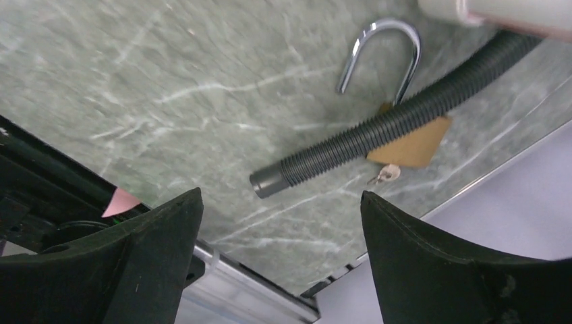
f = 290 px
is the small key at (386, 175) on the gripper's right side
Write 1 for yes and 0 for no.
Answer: 1
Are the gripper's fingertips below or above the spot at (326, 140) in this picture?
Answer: below
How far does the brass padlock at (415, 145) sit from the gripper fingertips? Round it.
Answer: 16 cm
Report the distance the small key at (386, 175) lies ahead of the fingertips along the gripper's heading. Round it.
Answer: 9 cm
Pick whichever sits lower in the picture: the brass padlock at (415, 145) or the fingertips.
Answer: the fingertips
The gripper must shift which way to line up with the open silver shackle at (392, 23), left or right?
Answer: right
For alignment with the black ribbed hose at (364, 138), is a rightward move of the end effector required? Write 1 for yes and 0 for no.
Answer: 1
